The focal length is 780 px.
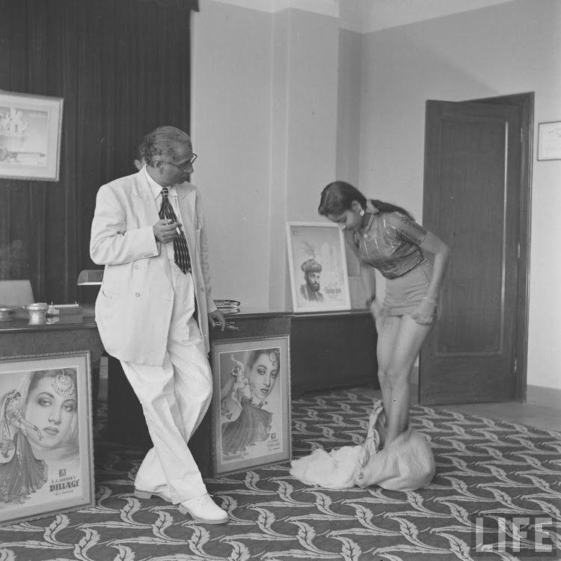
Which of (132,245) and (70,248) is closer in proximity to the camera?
(132,245)

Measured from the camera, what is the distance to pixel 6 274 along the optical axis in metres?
6.13

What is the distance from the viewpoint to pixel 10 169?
20.2 feet

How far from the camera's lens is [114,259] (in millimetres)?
3518

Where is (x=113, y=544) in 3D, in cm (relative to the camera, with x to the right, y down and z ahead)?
(-70, 110, 327)

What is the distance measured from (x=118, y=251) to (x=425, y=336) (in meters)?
1.73

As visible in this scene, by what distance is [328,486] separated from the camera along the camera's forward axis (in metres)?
4.12

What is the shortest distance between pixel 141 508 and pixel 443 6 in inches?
220

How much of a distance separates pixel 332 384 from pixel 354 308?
2.65ft

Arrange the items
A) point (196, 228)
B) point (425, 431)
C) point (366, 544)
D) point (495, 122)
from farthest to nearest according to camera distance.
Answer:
point (495, 122)
point (425, 431)
point (196, 228)
point (366, 544)

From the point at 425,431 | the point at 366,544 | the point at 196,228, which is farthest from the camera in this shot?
the point at 425,431

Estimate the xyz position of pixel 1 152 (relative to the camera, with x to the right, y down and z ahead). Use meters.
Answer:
(-2.17, -1.00, 6.11)

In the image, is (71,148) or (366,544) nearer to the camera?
(366,544)

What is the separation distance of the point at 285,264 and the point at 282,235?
280 mm

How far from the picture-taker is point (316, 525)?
140 inches

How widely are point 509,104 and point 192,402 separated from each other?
447 cm

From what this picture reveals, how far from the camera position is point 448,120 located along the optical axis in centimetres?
652

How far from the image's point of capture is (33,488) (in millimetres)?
3551

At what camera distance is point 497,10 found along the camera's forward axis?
6.91 m

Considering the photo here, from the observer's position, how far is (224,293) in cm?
727

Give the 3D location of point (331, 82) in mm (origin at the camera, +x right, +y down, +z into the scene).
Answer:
(492, -1899, 7520)

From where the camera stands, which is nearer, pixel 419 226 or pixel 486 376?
pixel 419 226

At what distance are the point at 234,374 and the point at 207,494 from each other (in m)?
0.87
